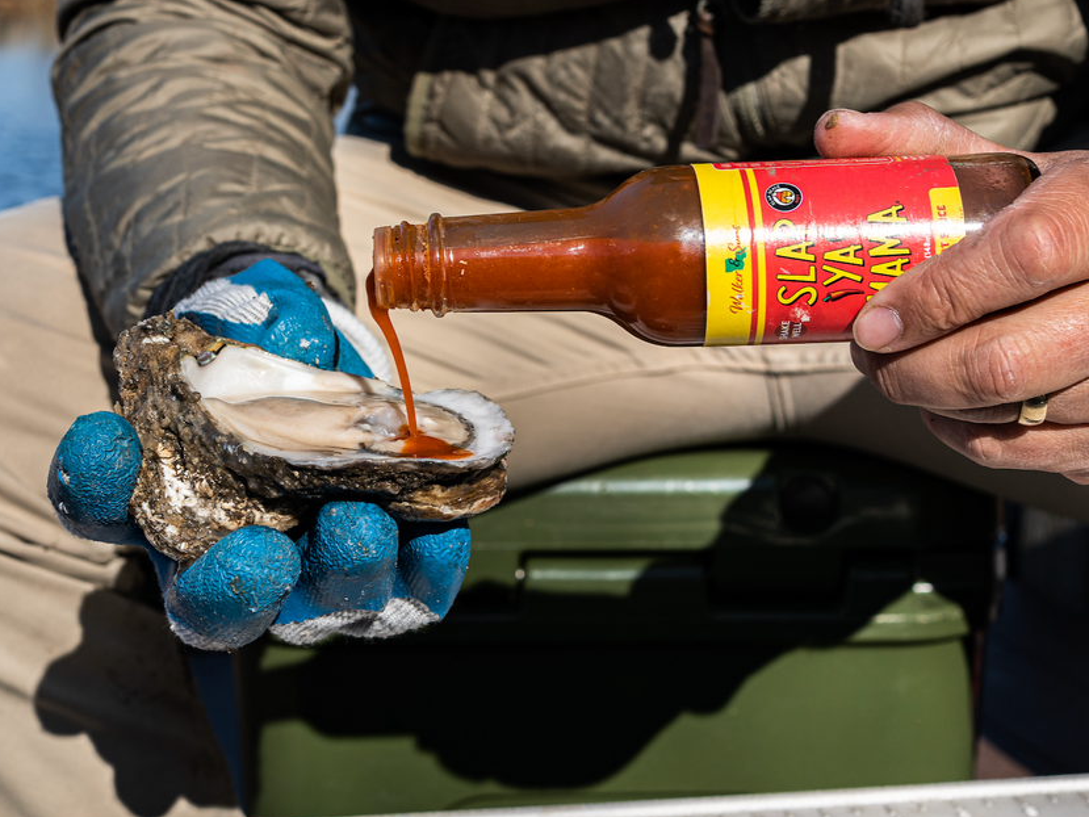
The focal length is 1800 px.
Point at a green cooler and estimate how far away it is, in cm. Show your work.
Pixel: (660, 644)
Edge pixels: (255, 738), (991, 570)
Apparent size = sqrt((991 - 255)**2 + (738 - 570)**2) = 755 px
Real size ~ 29.0 cm
Depth = focal length * real size / apparent size = 1800 * 29.0 / 755 = 69.1 cm
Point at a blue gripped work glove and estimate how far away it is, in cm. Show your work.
Pixel: (264, 560)
Edge pixels: (177, 304), (371, 635)
Apparent size = sqrt((371 - 177)**2 + (635 - 304)**2) = 384 px
Real size ~ 9.8 cm
Depth = focal length * real size / apparent size = 1800 * 9.8 / 384 = 45.9 cm
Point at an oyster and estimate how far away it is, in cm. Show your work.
Pixel: (285, 439)
Edge pixels: (124, 415), (506, 466)
Apparent size = sqrt((506 - 124)**2 + (466 - 415)**2) = 385 px
Real size ~ 10.1 cm
Depth = focal length * real size / apparent size = 1800 * 10.1 / 385 = 47.2 cm
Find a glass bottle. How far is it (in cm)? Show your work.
Pixel: (708, 247)
Edge pixels: (372, 284), (1029, 184)
Apparent size = sqrt((1029 - 372)**2 + (284 - 184)**2) = 665 px
Real size ~ 17.0 cm
Depth = focal length * real size / apparent size = 1800 * 17.0 / 665 = 46.0 cm
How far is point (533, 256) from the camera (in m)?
0.47
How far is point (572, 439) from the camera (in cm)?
68.0
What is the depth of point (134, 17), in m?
0.67
